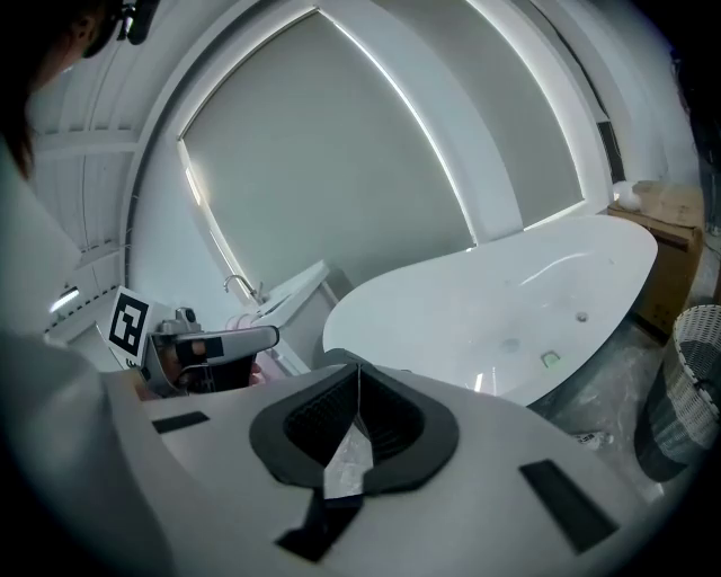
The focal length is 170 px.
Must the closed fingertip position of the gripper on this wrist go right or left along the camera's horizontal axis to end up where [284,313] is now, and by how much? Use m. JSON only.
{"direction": "left", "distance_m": 0.233}

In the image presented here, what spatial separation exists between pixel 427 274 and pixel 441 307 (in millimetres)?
163

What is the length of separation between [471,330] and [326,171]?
111.0 cm

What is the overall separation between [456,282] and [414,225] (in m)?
0.377

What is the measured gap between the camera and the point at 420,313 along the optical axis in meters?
0.724

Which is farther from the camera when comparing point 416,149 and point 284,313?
point 416,149

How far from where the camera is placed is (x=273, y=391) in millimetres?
63

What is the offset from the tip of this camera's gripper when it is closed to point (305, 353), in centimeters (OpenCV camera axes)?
(-18.8, 18.7, 43.6)

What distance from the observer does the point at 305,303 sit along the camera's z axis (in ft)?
2.195

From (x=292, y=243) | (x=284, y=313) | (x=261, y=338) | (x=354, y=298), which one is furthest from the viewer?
(x=292, y=243)

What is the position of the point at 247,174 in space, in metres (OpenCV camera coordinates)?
(-0.747, -0.705, 0.869)

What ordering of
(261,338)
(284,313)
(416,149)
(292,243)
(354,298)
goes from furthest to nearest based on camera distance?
1. (292,243)
2. (416,149)
3. (354,298)
4. (284,313)
5. (261,338)

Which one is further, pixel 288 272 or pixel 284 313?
pixel 288 272

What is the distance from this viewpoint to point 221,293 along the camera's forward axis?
1053 mm

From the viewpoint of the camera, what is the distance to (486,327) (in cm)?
70.2

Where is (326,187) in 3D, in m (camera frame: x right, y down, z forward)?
(-0.203, -0.528, 0.863)

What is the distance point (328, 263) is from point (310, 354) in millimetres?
595

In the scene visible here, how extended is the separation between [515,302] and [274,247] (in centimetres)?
140.1

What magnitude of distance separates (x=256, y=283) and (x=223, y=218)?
55.1 cm

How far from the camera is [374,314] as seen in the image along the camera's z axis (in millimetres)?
644

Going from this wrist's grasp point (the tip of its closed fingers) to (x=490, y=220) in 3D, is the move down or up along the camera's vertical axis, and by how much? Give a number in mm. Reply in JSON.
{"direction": "up", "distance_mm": 341}

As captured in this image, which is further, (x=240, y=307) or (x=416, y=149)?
(x=240, y=307)

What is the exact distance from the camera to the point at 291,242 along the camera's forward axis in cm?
100.6

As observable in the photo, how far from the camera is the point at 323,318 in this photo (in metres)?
0.750

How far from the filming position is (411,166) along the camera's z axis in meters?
0.767

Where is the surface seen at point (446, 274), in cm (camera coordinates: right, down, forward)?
(37.7, -3.9, 72.3)

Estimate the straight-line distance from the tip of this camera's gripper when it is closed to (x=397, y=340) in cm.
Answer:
59.3
